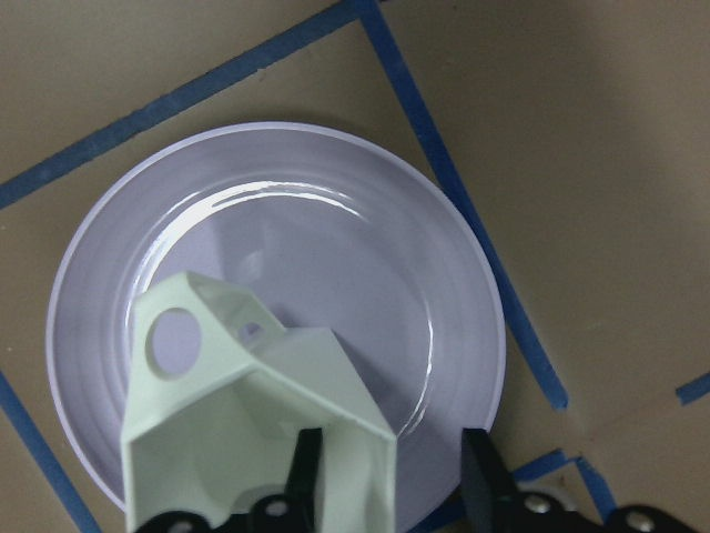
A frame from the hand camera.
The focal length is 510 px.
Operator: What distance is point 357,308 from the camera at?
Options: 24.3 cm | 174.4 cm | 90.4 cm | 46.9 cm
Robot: 24.3 cm
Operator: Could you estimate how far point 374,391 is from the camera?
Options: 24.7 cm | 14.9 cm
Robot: 24.7 cm
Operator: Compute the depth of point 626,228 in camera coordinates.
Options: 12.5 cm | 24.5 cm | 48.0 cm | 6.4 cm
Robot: 24.5 cm
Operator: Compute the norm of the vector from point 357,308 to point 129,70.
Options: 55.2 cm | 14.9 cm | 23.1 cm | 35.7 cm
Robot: 14.9 cm
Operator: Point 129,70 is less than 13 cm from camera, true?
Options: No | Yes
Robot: No
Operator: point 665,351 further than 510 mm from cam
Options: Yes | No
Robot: No
